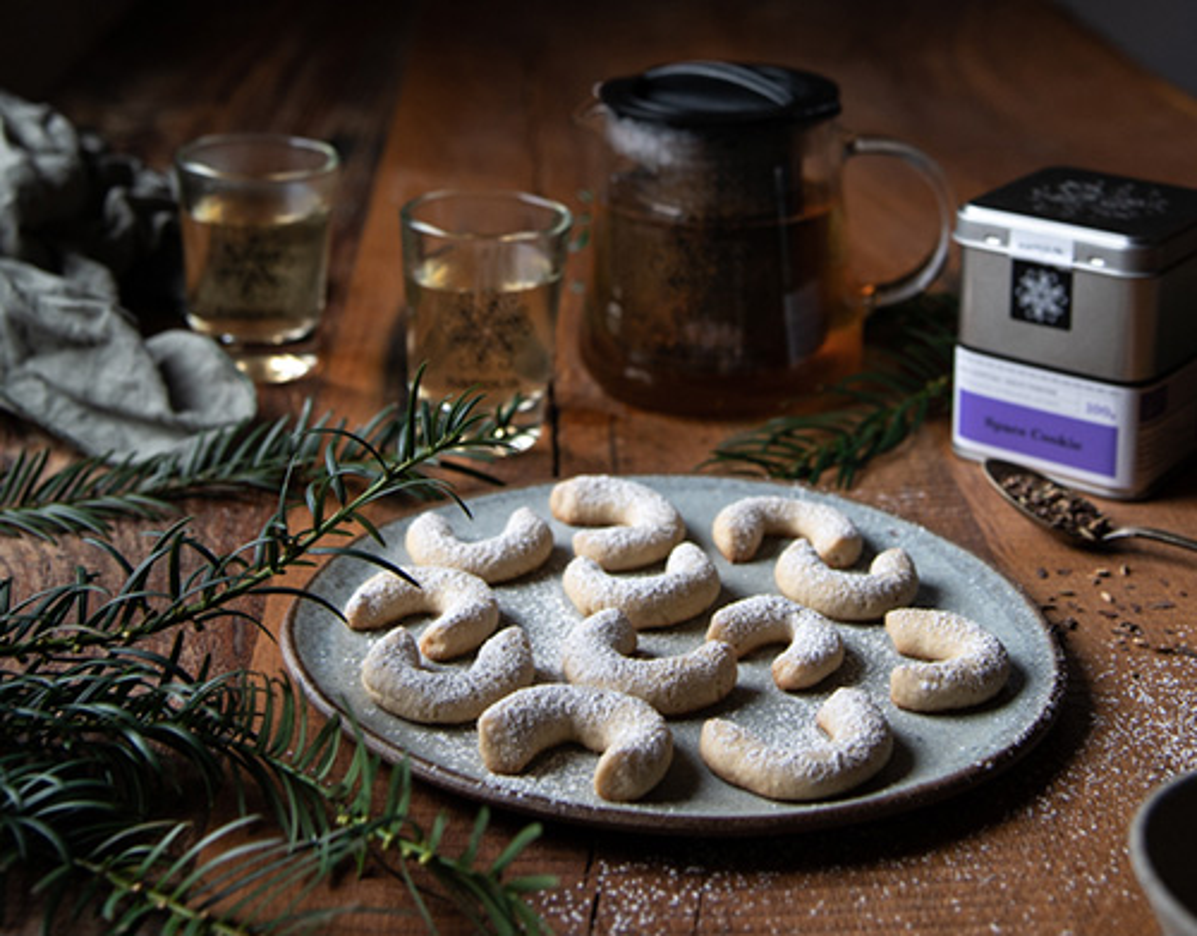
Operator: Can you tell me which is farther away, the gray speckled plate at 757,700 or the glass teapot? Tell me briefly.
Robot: Farther: the glass teapot
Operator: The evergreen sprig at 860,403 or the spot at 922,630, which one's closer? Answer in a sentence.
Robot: That would be the spot at 922,630.
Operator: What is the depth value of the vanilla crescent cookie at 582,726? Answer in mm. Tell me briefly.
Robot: Maybe 742 millimetres.
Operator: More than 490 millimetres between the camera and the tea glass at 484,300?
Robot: yep
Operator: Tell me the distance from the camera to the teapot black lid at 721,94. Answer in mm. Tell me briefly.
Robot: 959 millimetres or so.
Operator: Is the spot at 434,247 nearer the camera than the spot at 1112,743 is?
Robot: nope
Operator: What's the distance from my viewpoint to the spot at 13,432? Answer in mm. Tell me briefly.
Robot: Depth: 976 millimetres.
